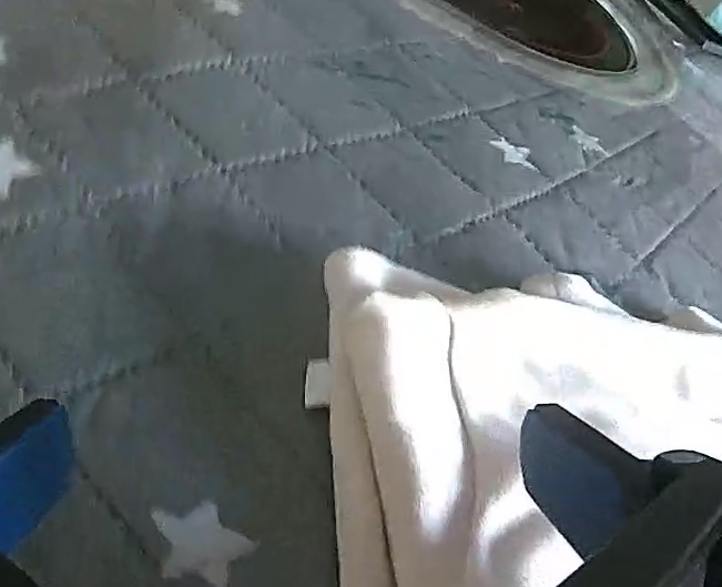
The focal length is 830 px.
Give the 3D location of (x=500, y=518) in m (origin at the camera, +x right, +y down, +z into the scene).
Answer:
(0.036, 0.058, 0.203)

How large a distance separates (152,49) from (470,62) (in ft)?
0.618

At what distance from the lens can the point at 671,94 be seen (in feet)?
1.811

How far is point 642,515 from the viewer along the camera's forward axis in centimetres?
8.6

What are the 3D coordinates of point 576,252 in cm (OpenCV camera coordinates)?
(9.3, -1.7, 34.8)

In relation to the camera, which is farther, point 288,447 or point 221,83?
point 221,83

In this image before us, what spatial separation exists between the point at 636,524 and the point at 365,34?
356 mm

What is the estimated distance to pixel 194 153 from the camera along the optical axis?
0.283 metres

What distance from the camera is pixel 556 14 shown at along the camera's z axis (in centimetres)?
57.0

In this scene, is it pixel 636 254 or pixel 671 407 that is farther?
pixel 636 254

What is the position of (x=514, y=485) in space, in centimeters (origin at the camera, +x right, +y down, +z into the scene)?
(4.1, 5.2, 21.5)

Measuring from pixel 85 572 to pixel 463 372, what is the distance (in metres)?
0.120

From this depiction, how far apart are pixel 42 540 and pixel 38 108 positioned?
0.157m

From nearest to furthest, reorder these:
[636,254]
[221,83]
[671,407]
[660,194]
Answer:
[671,407] < [221,83] < [636,254] < [660,194]

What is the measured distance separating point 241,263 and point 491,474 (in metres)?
0.102

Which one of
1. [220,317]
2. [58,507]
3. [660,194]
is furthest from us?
[660,194]

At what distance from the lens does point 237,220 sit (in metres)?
0.269

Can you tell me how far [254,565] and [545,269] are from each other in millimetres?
185

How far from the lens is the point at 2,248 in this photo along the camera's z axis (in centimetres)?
21.9

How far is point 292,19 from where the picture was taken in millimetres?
383

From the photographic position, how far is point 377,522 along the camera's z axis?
0.669 ft

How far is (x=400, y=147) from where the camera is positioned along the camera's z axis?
1.124 feet
